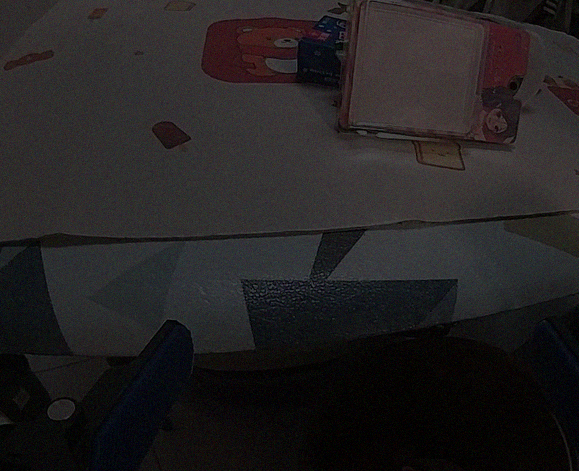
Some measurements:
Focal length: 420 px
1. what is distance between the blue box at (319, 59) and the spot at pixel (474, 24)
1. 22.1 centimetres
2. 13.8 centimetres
2
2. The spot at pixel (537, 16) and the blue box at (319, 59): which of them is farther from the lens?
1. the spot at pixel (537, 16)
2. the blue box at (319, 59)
1
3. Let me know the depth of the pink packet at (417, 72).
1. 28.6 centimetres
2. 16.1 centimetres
1
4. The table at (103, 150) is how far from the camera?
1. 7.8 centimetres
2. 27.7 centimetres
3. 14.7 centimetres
2
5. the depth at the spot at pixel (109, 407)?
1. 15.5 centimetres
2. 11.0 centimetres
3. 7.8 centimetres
3
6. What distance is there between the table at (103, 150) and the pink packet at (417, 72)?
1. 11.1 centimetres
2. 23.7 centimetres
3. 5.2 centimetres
2
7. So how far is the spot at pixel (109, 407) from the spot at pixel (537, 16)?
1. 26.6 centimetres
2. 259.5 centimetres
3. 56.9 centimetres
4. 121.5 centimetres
4
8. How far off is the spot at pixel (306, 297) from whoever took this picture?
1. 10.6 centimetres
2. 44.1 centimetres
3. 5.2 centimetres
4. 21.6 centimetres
4
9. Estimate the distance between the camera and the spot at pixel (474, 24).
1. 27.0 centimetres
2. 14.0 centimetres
1
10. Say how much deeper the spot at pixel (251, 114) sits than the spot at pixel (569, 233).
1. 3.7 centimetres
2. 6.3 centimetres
2
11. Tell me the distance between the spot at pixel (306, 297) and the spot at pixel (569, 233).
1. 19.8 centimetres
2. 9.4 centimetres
1
